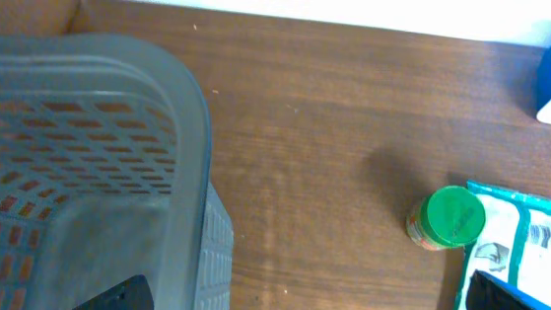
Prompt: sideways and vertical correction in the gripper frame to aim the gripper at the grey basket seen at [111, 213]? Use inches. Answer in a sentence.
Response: Go 10.2 inches left and 6.0 inches down.

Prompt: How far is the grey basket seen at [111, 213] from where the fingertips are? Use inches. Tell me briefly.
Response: Around 16.2 inches to the grey basket.

